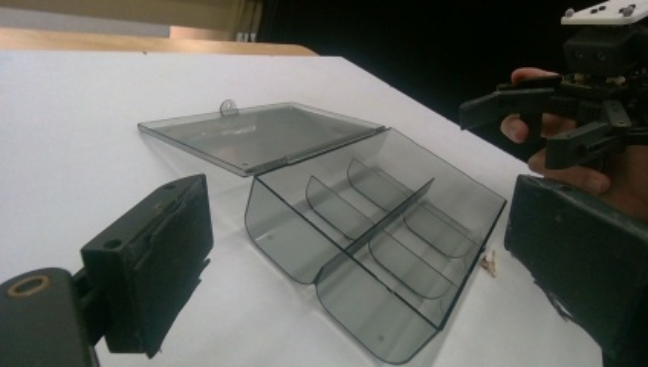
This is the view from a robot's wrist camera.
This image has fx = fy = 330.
### Straight-line distance, pixel (434, 246) to pixel (248, 256)? Answer in mm.
151

### How far is pixel (622, 167) from me, looking through this camera? Answer in mm.
275

### Depth reading at pixel (78, 89)? Answer in mm.
274

### Guess how far pixel (92, 332) is from the lens. Answer in mm.
60

### Let me know the depth of pixel (358, 228). Answer in mm.
254

